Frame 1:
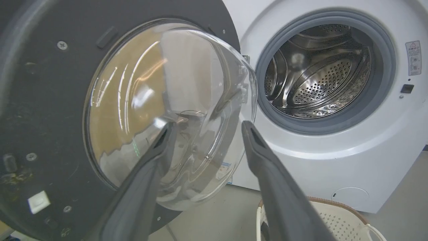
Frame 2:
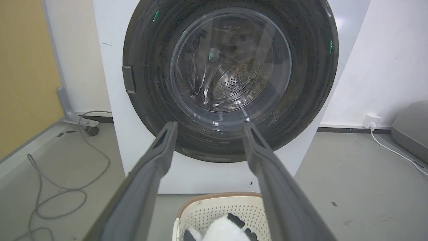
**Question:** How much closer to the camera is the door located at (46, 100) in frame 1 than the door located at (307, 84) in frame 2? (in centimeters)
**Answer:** 25.5 cm

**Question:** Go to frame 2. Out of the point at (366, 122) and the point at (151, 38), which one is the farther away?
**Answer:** The point at (366, 122)

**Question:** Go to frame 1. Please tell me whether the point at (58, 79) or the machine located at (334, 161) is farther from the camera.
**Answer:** The machine located at (334, 161)

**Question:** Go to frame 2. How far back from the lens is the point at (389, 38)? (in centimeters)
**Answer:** 89.4 cm

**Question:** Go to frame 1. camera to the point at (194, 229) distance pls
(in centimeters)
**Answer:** 58.2 cm

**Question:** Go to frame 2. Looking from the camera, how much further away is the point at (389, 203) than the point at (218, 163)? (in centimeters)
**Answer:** 12.5 cm

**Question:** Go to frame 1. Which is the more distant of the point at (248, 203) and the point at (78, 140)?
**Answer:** The point at (248, 203)

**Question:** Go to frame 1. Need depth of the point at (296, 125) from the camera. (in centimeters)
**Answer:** 52.1 cm

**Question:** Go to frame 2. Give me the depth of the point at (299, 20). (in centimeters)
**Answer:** 33.0 cm

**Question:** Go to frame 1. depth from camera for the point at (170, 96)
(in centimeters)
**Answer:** 21.7 cm

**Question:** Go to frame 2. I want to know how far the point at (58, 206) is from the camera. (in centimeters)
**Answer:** 56.0 cm

